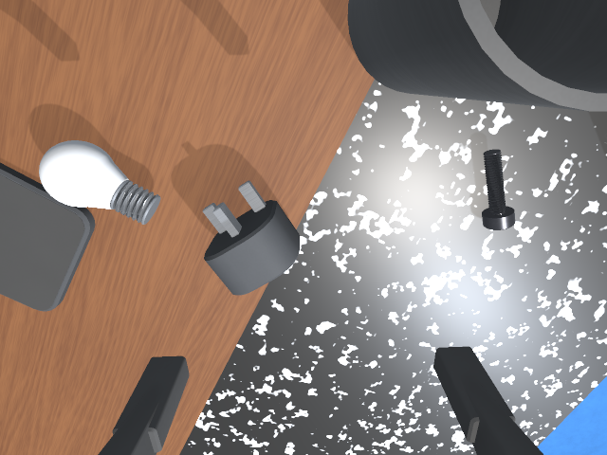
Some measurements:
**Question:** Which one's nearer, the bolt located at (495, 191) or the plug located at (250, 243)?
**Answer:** the plug

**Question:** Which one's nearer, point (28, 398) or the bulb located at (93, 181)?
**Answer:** the bulb located at (93, 181)

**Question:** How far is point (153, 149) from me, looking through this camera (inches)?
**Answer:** approx. 7.0 inches

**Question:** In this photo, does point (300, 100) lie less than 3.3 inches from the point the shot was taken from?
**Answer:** no

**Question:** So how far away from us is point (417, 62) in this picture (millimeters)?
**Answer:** approx. 92 millimeters

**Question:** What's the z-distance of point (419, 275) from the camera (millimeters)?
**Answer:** approx. 208 millimeters

